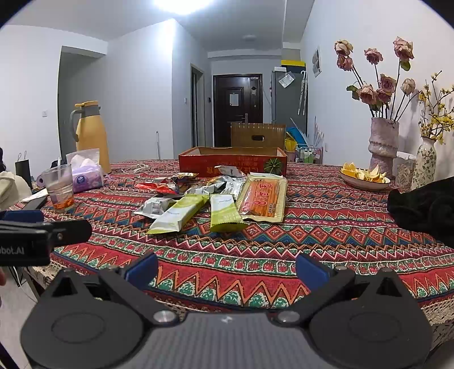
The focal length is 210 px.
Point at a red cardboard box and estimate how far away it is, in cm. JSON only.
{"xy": [201, 160], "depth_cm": 62.5}
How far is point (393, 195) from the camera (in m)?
0.394
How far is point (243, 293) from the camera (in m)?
0.205
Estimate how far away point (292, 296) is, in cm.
19.7
